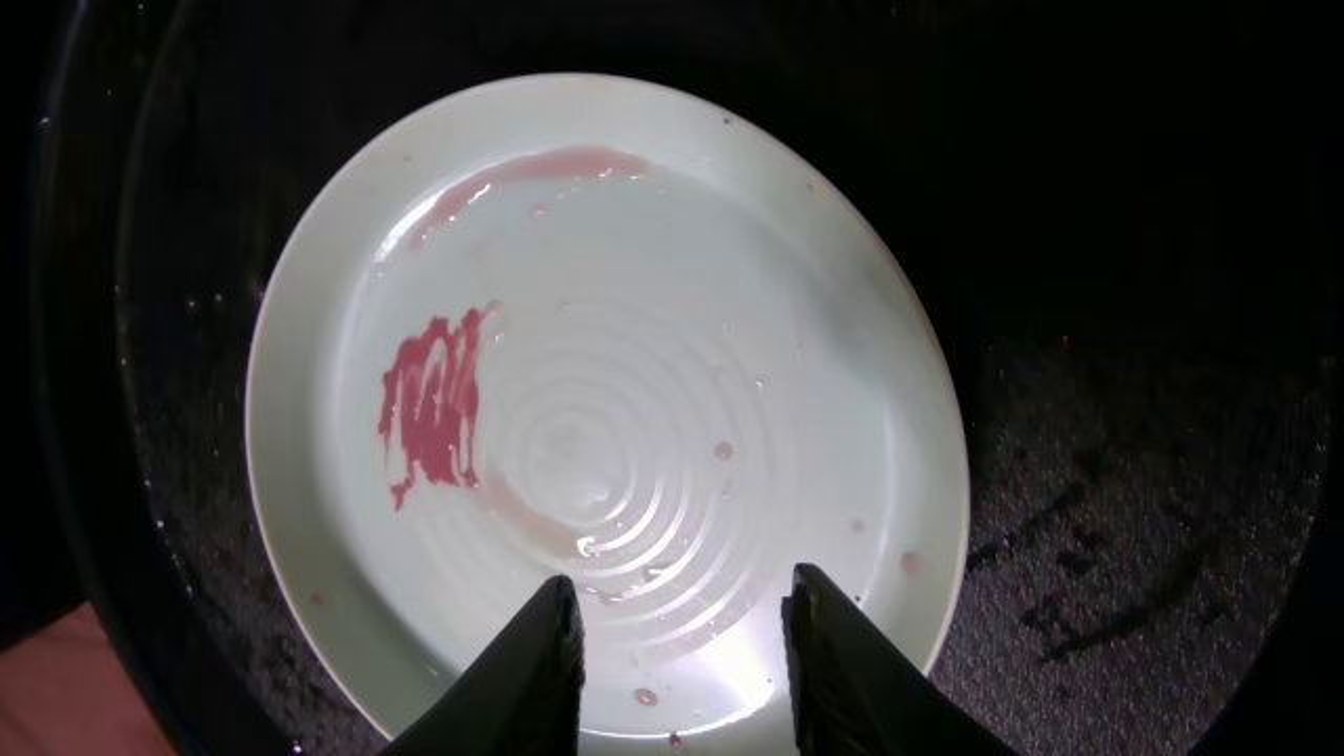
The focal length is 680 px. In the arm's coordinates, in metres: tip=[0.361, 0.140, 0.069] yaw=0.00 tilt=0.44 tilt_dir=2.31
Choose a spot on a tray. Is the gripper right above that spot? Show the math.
Tray: at (1135, 523)
Going straight down, the gripper lands at: (757, 490)
Gap right in the image: about 0.079 m
Gap up in the image: about 0.000 m
Image right, in the arm's axes = (cos(yaw), sin(yaw)) = (cos(0.00), sin(0.00)) = (1.000, 0.000)
Image up, in the arm's axes = (-sin(yaw), cos(yaw)) = (0.000, 1.000)
Move = gap right * image right + gap up * image up = 0.079 * (1.000, 0.000) + 0.000 * (0.000, 1.000) = (0.079, 0.000) m
Target = tip + move = (0.361, 0.140) + (0.079, 0.000) = (0.440, 0.140) m
Distance to move = sqrt(0.079^2 + 0.000^2) = 0.079 m
Lined up (within 0.02 m)? 0.079 >= 0.02, so no
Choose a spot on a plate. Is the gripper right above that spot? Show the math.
Plate: at (612, 360)
Going straight down, the gripper lands at: (757, 490)
Gap right in the image: about -0.037 m
Gap up in the image: about 0.030 m
Image right, in the arm's axes = (cos(yaw), sin(yaw)) = (cos(0.00), sin(0.00)) = (1.000, 0.000)
Image up, in the arm's axes = (-sin(yaw), cos(yaw)) = (0.000, 1.000)
Move = gap right * image right + gap up * image up = -0.037 * (1.000, 0.000) + 0.030 * (0.000, 1.000) = (-0.037, 0.030) m
Target = tip + move = (0.361, 0.140) + (-0.037, 0.030) = (0.324, 0.170) m
Distance to move = sqrt((-0.037)^2 + 0.030^2) = 0.048 m
Lined up (within 0.02 m)? 0.048 >= 0.02, so no
